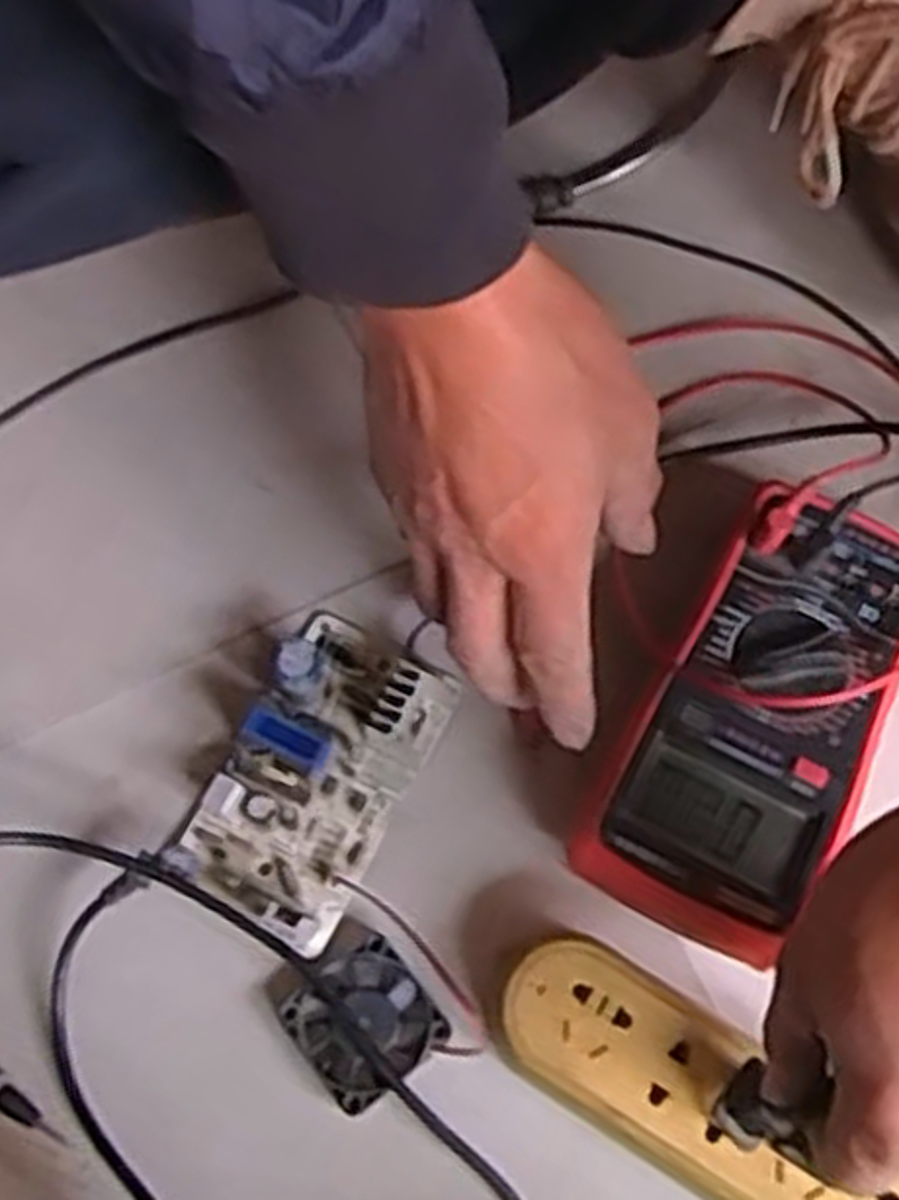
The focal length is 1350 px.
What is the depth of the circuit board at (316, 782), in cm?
53.1
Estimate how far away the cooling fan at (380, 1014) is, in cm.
51.1
